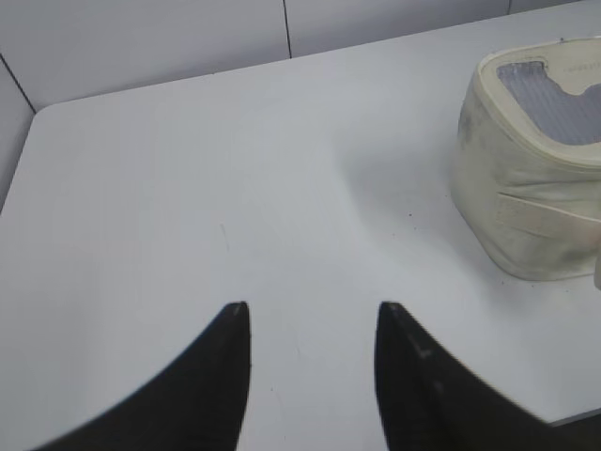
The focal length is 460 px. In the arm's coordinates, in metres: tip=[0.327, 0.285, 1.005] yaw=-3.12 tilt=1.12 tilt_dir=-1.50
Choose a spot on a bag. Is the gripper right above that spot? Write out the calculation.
Bag: pixel (527, 178)
Going straight down, the gripper lands: below the image
Error right in the image ≈ 0.153 m
Error up in the image ≈ 0.203 m
Image right, in the arm's axes = (cos(yaw), sin(yaw)) = (cos(-3.12), sin(-3.12)) = (-1.000, -0.022)
Image up, in the arm's axes = (-sin(yaw), cos(yaw)) = (0.022, -1.000)
Move = error right · image right + error up · image up = 0.153 · (-1.000, -0.022) + 0.203 · (0.022, -1.000) = (-0.149, -0.206) m
New position = tip + move = (0.327, 0.285) + (-0.149, -0.206) = (0.178, 0.079) m
Distance to move = √((-0.149)² + (-0.206)²) = 0.254 m
Lined up (within 0.02 m)? 0.254 ≥ 0.02, so no
